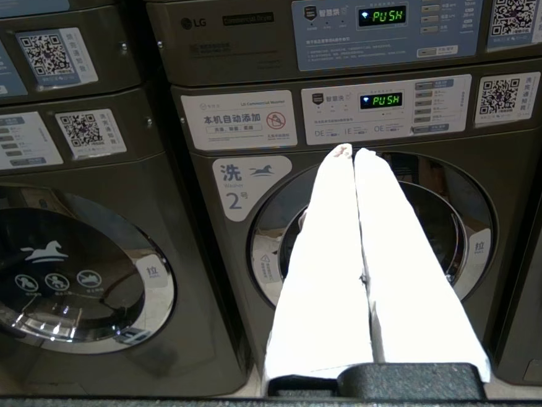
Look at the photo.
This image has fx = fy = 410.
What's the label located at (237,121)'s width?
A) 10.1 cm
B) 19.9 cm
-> A)
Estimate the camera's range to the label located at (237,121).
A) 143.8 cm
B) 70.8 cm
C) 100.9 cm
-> B)
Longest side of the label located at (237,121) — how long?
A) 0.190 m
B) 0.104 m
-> A)
